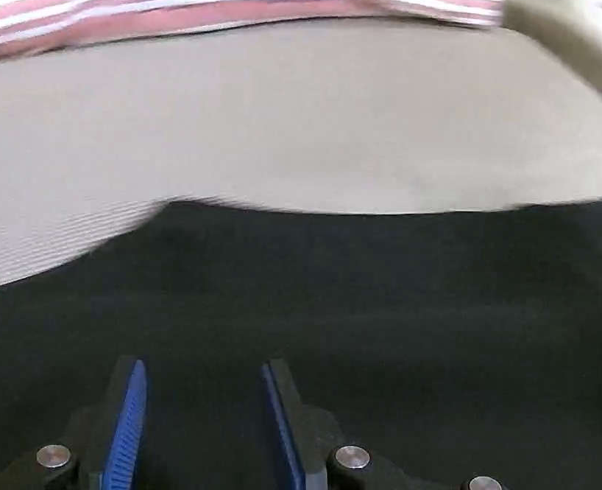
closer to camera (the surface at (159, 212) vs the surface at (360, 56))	the surface at (159, 212)
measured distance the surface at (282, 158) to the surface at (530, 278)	173 mm
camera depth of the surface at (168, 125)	297 mm
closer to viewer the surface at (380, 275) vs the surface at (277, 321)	the surface at (277, 321)
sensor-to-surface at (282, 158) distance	290 mm
